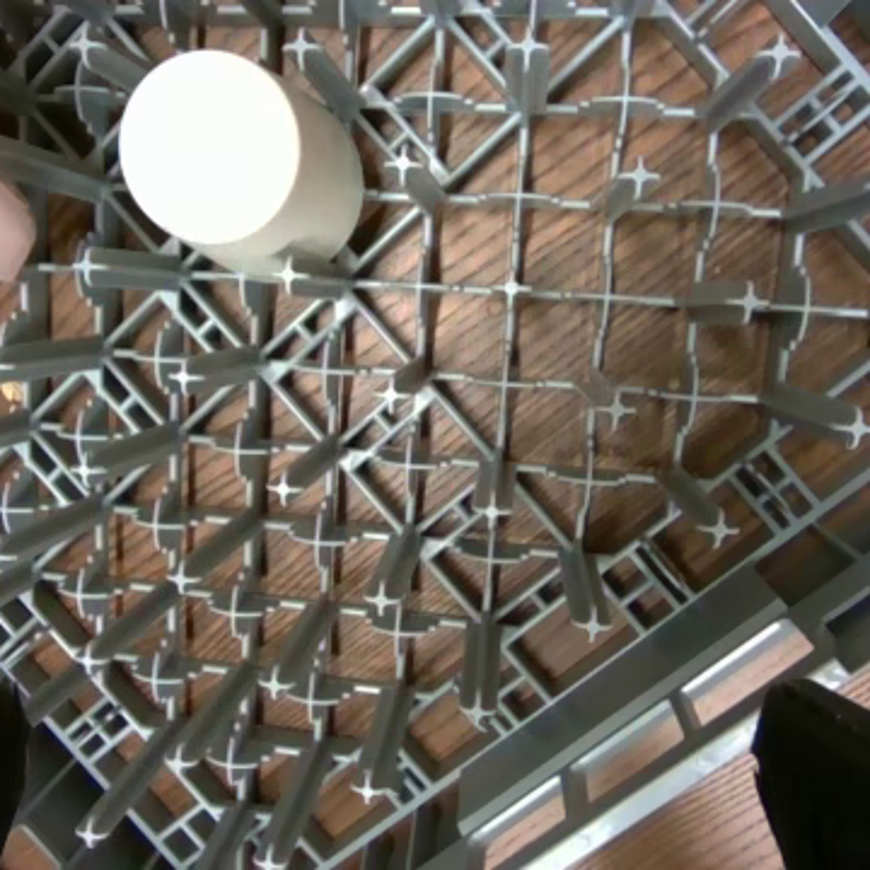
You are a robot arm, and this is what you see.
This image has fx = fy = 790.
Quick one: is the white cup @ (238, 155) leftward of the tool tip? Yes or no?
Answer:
yes
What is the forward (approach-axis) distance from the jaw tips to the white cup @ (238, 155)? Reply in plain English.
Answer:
Looking down the gripper's axis, the fingertips are behind the white cup @ (238, 155) by 17.9 cm.
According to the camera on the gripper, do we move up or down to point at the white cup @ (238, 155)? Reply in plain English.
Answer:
In my own camera frame, to point at the white cup @ (238, 155) I have to go up.
